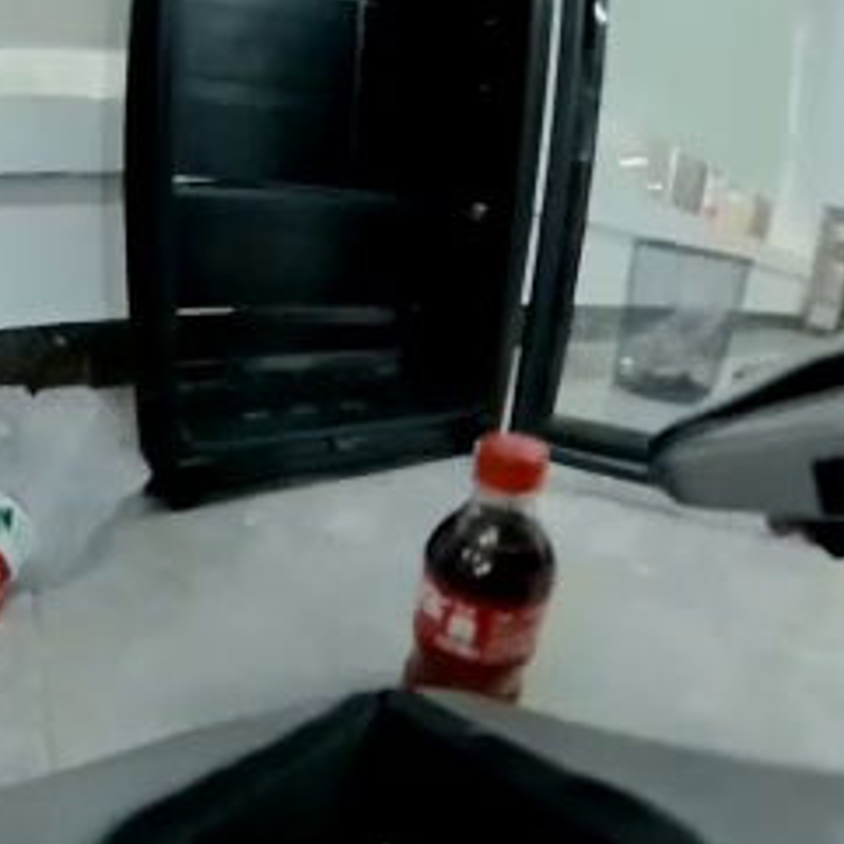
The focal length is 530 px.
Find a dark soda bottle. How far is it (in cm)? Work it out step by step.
Position in the image: (492, 562)
Edges: (424, 554), (552, 576)
Size in the image = sqrt((552 - 424)^2 + (576 - 554)^2) = 130 px
True size ≈ 5.3 cm
Distance = focal length * true size / size in the image = 530 * 5.3 / 130 = 21.6 cm
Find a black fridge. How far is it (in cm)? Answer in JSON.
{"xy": [555, 8], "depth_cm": 40.5}
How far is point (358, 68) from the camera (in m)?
0.625
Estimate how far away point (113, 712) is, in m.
0.243
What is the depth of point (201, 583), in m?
0.349
